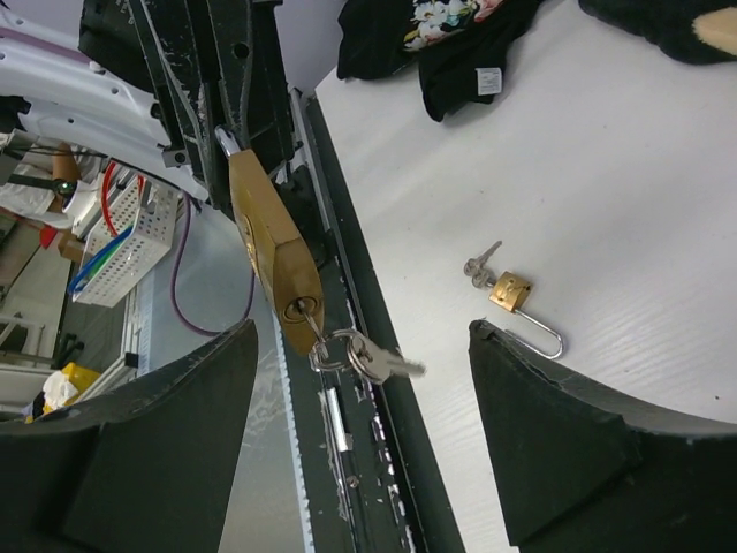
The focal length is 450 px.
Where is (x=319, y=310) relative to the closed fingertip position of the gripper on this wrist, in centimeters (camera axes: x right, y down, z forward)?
(-1.5, -0.5, 0.9)

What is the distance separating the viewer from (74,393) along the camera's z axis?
2.703m

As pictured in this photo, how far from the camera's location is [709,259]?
0.308m

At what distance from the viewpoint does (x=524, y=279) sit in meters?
0.383

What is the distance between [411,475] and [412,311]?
15.5 centimetres

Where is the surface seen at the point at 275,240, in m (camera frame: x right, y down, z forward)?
(-0.027, -0.011, 0.133)

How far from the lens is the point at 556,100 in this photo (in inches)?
17.11

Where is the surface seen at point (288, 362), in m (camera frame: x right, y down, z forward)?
(-0.099, 0.104, 0.557)

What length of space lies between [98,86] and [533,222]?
39.1cm

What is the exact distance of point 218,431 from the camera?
0.110 metres

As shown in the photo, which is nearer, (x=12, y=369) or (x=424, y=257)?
(x=424, y=257)

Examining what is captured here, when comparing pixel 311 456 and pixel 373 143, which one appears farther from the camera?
pixel 373 143

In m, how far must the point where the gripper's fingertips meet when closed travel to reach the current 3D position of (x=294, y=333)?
0.030

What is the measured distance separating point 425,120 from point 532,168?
175 millimetres

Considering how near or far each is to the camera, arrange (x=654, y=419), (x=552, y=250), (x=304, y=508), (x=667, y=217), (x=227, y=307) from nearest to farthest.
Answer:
(x=654, y=419)
(x=667, y=217)
(x=552, y=250)
(x=304, y=508)
(x=227, y=307)

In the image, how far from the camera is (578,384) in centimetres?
9.1

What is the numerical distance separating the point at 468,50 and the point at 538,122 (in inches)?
5.10

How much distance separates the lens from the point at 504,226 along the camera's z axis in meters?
0.425

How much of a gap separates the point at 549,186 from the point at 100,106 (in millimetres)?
399

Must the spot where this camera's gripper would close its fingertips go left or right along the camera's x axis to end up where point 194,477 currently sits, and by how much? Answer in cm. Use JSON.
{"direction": "left", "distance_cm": 3.5}

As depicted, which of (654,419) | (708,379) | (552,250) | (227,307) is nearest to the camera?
(654,419)

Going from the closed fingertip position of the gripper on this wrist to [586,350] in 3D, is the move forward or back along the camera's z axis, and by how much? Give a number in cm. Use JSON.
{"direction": "forward", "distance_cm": 19.1}

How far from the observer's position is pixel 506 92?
1.574ft

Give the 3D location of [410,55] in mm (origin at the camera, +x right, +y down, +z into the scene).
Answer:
(53, -276, 556)

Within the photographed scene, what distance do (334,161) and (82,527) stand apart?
0.622 metres

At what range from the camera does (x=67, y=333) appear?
3.847 m
